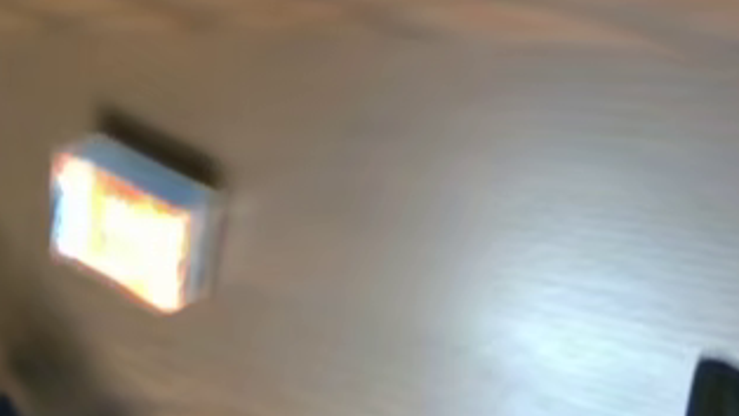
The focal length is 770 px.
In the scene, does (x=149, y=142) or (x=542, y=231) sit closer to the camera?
(x=542, y=231)

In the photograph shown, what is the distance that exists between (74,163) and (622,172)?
0.222m

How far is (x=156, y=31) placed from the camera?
1.023ft

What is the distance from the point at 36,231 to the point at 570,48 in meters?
0.282

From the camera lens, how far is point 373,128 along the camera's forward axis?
0.280 metres

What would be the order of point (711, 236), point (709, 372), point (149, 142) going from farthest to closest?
point (149, 142) > point (711, 236) > point (709, 372)

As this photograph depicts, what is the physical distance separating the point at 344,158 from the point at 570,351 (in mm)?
106

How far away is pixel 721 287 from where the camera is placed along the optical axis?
9.55 inches

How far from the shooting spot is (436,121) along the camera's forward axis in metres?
0.268

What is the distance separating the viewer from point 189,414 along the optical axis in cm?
37.4

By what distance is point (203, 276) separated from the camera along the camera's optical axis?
0.336 meters

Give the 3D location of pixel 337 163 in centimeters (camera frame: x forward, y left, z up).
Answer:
(29.2, 1.2, 1.7)

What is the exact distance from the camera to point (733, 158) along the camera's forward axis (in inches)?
9.04

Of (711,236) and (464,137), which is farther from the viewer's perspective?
(464,137)

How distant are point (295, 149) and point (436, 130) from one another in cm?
6.0

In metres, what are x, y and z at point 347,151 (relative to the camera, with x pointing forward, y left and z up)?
(0.288, 0.009, 0.022)

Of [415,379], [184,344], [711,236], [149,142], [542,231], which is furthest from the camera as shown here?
[184,344]

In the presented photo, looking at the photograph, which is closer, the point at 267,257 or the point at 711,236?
the point at 711,236

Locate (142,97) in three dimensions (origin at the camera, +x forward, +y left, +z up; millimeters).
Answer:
(326, 99, 48)

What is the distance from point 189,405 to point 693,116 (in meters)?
0.263

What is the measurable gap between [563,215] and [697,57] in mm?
65

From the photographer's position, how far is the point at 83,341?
395 millimetres

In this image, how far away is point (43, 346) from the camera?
16.20 inches
